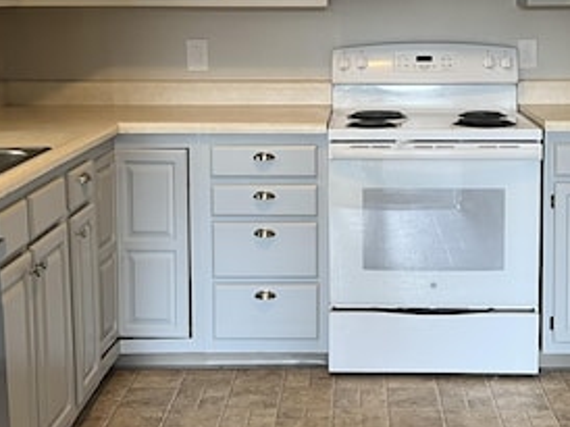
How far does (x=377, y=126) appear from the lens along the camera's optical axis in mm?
3333

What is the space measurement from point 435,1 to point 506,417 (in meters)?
1.69

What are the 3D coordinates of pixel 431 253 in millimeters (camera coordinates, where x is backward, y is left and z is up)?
(-3334, -530, -141)

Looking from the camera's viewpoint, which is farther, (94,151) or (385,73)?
(385,73)

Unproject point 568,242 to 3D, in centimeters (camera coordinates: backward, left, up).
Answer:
(-332, -103, -11)

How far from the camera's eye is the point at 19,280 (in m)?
2.44

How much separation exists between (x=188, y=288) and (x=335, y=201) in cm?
64

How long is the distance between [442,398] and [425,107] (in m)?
1.20

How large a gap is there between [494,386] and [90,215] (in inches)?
60.3

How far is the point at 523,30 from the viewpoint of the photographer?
376 centimetres

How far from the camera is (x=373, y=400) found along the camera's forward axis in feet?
10.7

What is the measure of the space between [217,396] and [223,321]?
299mm

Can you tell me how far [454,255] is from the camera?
3.33m

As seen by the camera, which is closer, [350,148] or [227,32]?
[350,148]

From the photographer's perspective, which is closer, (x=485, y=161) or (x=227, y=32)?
(x=485, y=161)

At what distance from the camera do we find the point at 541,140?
3234mm

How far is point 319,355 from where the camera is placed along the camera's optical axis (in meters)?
3.54

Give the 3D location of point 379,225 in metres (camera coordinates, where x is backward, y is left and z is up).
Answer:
(-3.35, -0.34, -0.04)

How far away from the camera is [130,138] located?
340 cm

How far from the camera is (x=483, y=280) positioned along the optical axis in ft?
11.0

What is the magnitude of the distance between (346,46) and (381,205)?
822 millimetres
